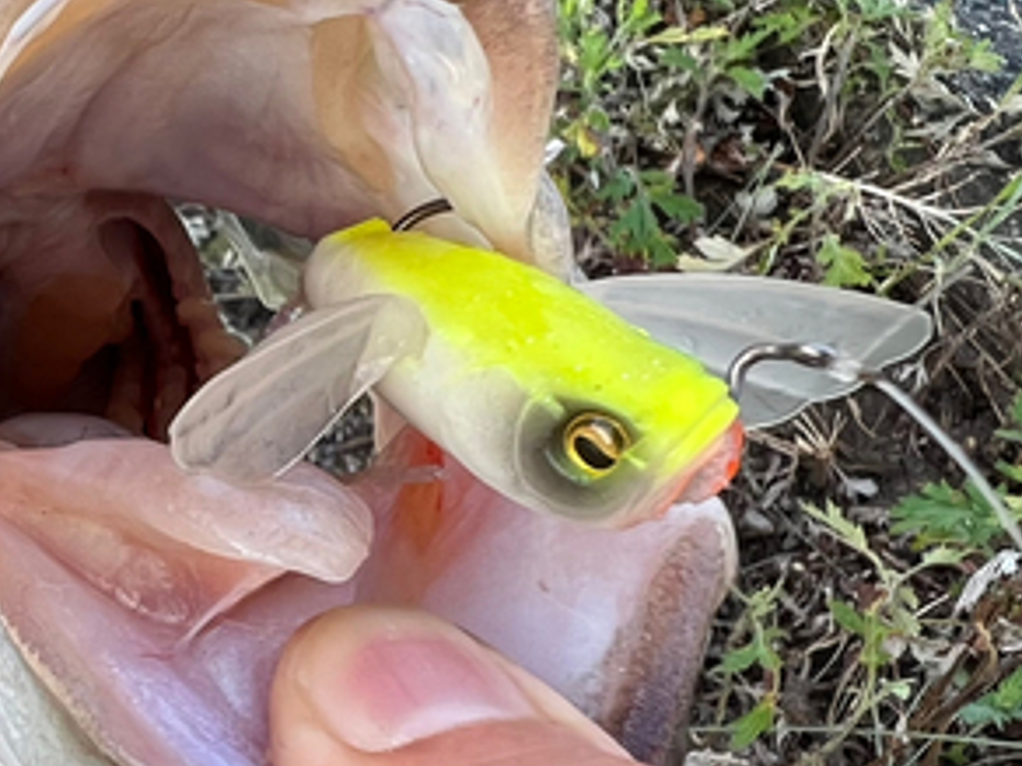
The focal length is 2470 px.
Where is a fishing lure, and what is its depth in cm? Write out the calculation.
Location: (537, 369)
Opposite edges: (187, 403), (929, 334)
Size in the image = √((929 − 187)² + (403 − 334)²) = 745 px
True size ≈ 5.8 cm
Depth = focal length × true size ÷ size in the image = 2470 × 5.8 ÷ 745 = 19.2 cm
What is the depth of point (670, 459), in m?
0.176
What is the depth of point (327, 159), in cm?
22.5
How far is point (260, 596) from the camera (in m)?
0.215
